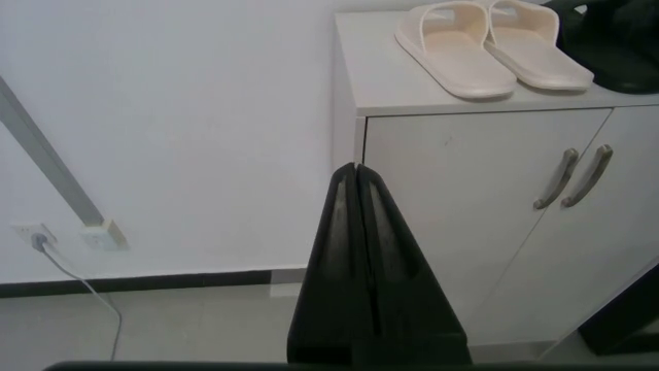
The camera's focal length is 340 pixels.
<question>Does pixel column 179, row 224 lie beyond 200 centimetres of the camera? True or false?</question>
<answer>False</answer>
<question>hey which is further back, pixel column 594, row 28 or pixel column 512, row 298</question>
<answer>pixel column 512, row 298</answer>
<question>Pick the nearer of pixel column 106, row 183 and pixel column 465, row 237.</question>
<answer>pixel column 465, row 237</answer>
